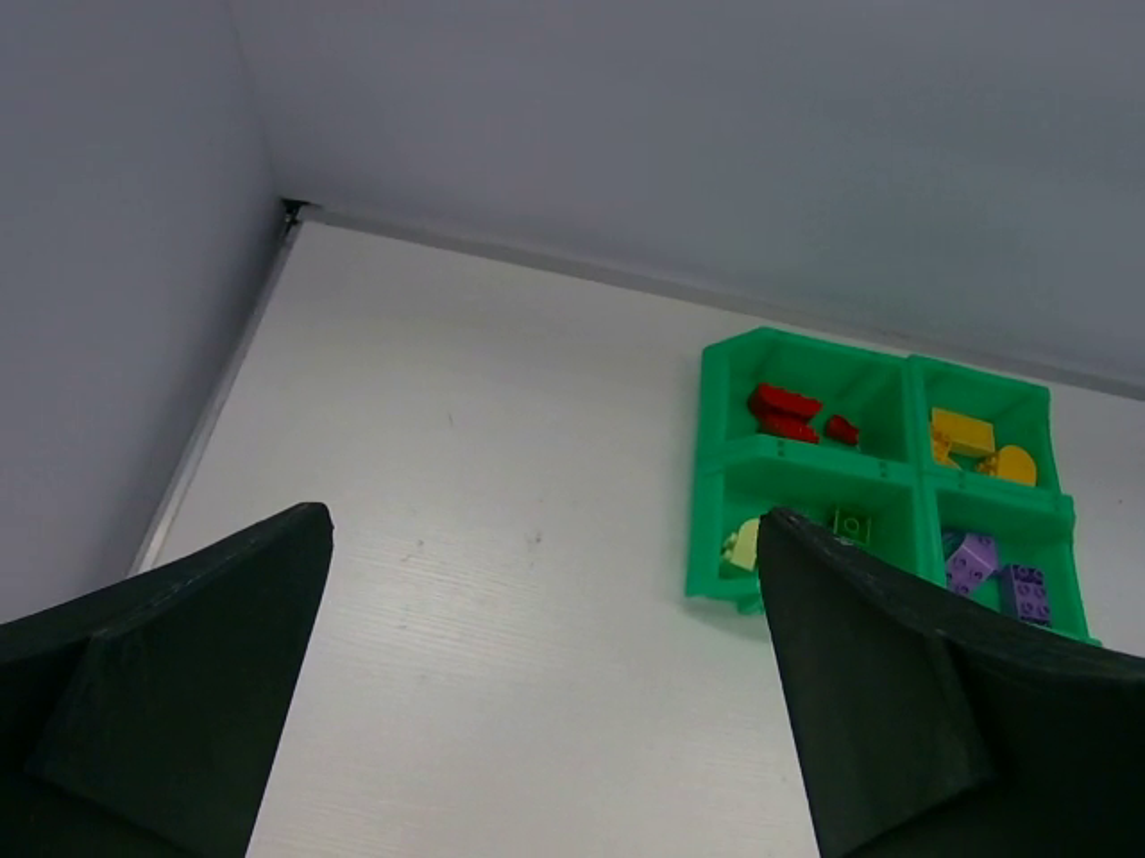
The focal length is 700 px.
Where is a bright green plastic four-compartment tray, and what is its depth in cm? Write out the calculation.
Location: (916, 499)
Endpoints: (697, 466), (1066, 496)
Apparent span = √((1066 − 697)² + (496 − 466)²) = 370 px
Real span ≈ 31.3 cm
Depth = focal length × real span ÷ apparent span = 700 × 31.3 ÷ 370 = 59.2 cm
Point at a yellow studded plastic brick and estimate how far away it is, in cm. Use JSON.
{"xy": [972, 437], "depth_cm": 66.8}
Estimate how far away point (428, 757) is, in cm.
50.5
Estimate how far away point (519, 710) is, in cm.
52.8
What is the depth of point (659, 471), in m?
0.639
